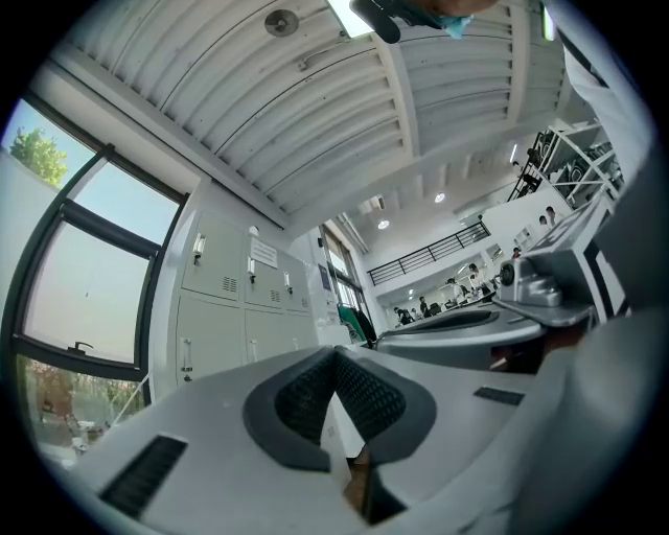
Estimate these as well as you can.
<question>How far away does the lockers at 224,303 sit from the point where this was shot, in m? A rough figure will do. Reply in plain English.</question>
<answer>The distance from the camera to the lockers at 224,303 is 0.57 meters.</answer>
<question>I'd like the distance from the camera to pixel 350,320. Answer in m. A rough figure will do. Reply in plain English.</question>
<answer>Pixel 350,320 lies at roughly 2.56 meters from the camera.</answer>
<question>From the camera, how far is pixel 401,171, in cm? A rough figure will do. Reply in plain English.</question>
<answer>Pixel 401,171 appears at a camera distance of 161 centimeters.</answer>
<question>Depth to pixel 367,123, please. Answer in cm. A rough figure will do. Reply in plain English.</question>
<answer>The distance between the lens and pixel 367,123 is 129 centimeters.</answer>
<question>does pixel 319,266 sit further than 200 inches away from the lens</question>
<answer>No.</answer>
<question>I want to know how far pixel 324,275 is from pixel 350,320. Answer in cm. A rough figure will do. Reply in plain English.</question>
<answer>Straight-line distance, pixel 324,275 to pixel 350,320: 90 centimeters.</answer>
